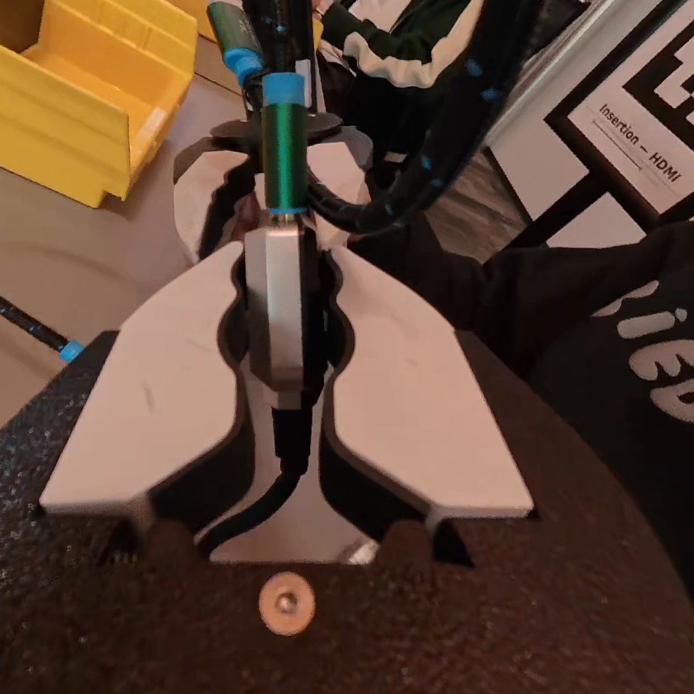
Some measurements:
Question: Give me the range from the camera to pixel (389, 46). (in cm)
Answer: 87.5 cm

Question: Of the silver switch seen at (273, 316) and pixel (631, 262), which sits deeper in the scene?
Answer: Pixel (631, 262)

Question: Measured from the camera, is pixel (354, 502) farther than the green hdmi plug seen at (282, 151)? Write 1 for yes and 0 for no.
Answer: 0

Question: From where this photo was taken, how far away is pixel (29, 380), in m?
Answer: 0.250 m

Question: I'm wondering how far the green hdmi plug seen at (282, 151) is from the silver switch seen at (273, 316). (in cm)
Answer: 3.8 cm

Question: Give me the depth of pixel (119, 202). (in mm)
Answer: 356 mm

